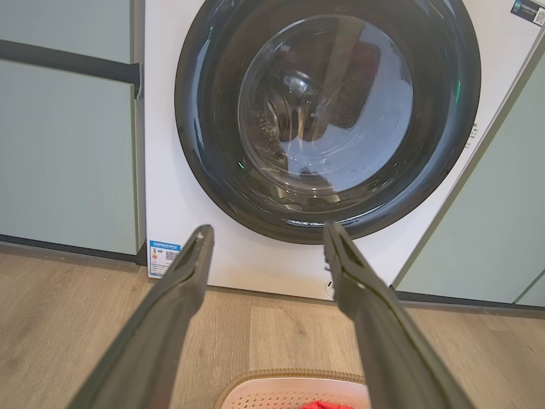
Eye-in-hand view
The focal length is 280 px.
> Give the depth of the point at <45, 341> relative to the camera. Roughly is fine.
approximately 541mm
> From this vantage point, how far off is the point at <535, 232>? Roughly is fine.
approximately 668mm
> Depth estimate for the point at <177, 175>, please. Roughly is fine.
approximately 528mm
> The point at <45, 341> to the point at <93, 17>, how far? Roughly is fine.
approximately 595mm
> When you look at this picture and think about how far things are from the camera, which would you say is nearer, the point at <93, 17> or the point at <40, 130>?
the point at <93, 17>
